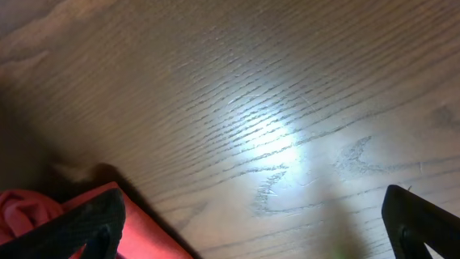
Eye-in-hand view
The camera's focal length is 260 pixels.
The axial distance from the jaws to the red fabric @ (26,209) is 10 centimetres.
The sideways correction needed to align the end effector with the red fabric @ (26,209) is 20 centimetres left.
